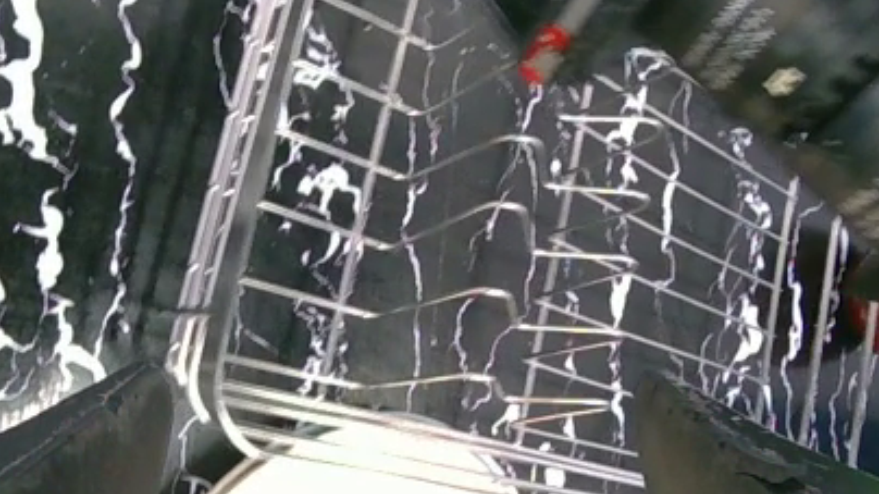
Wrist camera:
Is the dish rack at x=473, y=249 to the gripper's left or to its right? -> right
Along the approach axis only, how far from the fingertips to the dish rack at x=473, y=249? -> 7.9in
